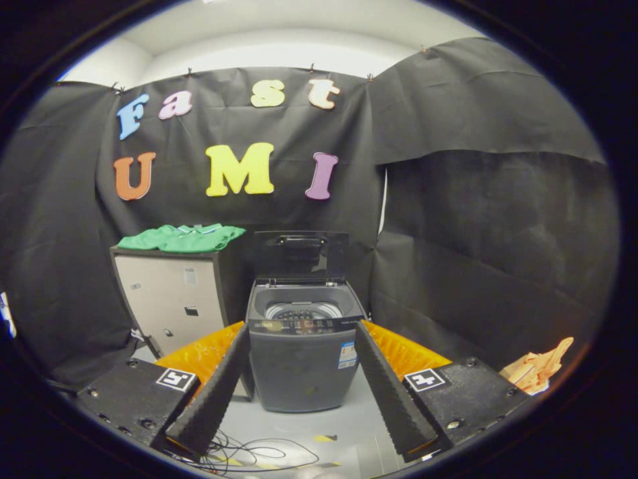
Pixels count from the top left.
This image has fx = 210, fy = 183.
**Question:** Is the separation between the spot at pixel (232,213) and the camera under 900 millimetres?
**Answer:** no

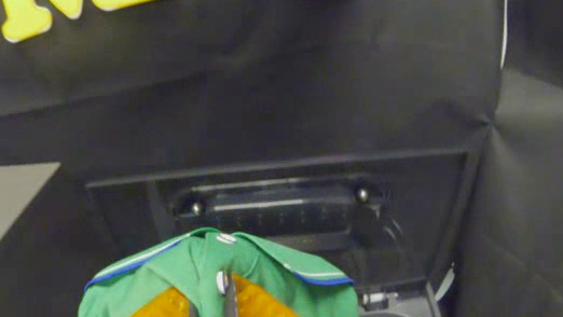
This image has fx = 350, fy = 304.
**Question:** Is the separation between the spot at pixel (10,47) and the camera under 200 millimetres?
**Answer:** no

